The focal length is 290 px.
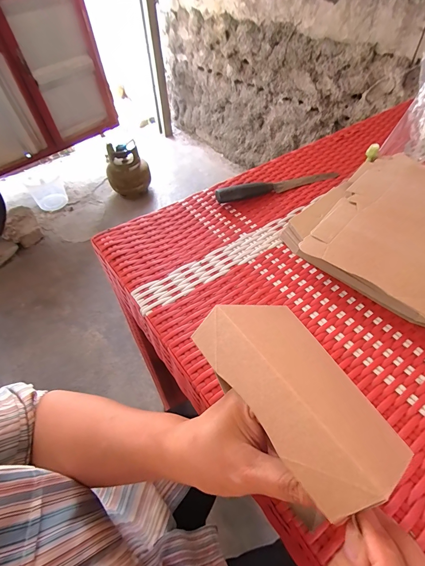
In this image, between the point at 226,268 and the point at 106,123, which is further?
the point at 106,123

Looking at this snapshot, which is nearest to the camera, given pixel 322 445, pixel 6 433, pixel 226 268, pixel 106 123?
pixel 322 445

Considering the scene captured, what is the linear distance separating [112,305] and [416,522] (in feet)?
4.033

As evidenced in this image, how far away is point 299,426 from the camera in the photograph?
0.158m

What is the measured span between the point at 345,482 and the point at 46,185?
75.78 inches

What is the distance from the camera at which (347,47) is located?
1.192 meters

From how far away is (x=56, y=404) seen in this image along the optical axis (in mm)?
304

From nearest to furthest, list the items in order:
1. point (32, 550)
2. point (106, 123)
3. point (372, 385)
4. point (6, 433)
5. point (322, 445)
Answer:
point (322, 445) → point (32, 550) → point (6, 433) → point (372, 385) → point (106, 123)

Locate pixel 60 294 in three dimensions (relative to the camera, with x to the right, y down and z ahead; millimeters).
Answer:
(-705, 52, 1341)

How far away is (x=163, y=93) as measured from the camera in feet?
7.703

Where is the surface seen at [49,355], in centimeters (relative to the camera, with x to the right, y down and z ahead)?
(-63.8, 28.4, 113.4)

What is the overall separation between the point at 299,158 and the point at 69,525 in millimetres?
660

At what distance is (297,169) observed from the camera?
1.933ft

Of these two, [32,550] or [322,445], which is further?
[32,550]

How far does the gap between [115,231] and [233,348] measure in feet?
1.129

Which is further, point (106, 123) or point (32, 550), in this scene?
point (106, 123)

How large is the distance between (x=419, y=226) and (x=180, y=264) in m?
0.346

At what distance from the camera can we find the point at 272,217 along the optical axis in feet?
1.618

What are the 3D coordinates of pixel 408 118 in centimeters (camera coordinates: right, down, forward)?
(38.9, -32.6, 57.2)

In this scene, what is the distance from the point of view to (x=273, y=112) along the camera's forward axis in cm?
164.9

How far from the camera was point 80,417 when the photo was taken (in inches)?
11.05

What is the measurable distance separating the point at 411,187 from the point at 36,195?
188.3cm

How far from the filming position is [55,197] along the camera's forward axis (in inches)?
68.07
